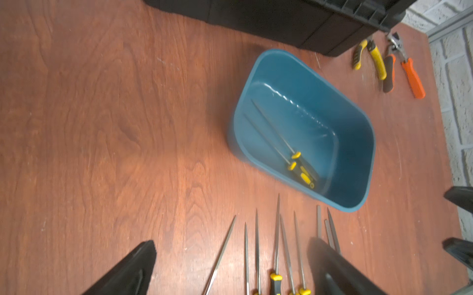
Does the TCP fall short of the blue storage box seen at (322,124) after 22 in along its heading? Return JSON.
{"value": false}

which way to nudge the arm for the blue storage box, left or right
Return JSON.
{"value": "right"}

